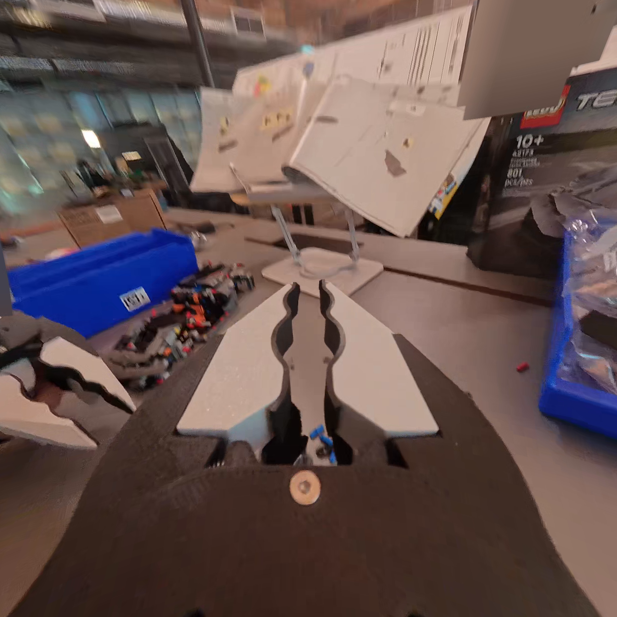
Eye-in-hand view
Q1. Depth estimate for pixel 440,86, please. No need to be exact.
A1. 37 cm

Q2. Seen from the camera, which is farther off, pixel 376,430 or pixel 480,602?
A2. pixel 376,430

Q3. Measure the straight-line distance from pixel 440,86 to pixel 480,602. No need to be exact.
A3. 52 cm

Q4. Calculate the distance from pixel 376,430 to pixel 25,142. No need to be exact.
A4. 670 cm

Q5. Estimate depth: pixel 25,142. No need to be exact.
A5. 416 cm

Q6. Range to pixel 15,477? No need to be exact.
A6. 25 cm

